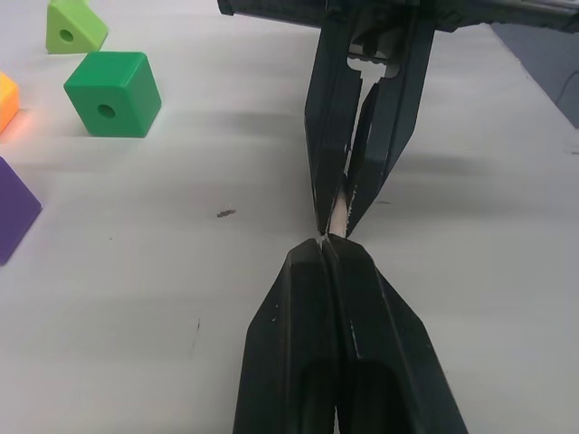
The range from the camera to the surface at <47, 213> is 14 cm.
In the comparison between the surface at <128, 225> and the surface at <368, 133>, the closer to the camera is the surface at <368, 133>.
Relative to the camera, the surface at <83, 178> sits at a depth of 15 cm.
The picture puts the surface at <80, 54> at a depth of 23 cm.
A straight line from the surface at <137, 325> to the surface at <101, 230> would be 5 cm long.
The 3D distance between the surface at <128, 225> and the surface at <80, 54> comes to 16 cm.
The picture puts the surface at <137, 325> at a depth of 11 cm.
